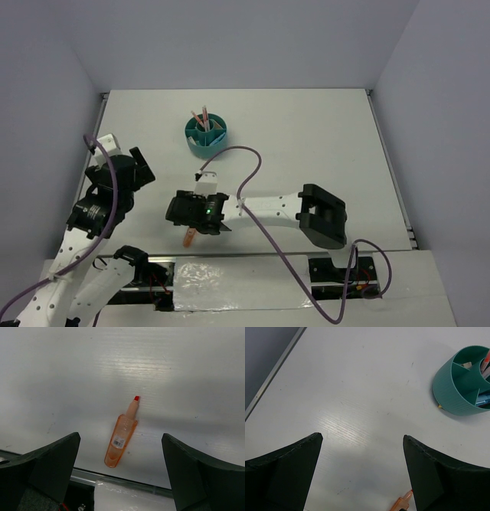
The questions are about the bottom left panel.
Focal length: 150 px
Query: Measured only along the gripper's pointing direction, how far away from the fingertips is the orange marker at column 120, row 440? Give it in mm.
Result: About 29 millimetres
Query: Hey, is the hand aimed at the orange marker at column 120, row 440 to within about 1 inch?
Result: No
